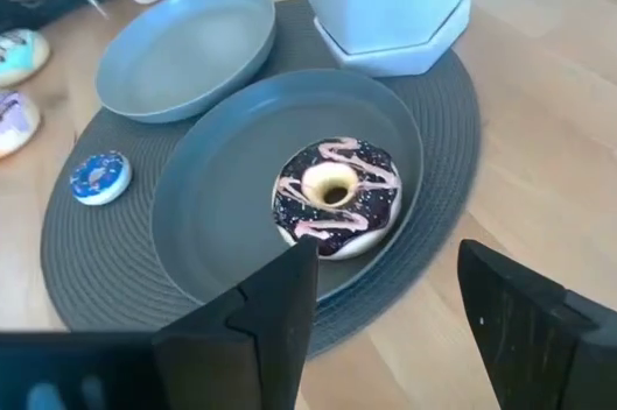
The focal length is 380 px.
**Does moving the blue sprinkled donut at (102, 176) to the image centre require increasing its x-coordinate?
A: yes B: no**
A

**If someone looks at a mirrored copy of this photo, which side, left or right, should they search for the blue sprinkled donut at (102, 176)?
A: right B: left**
A

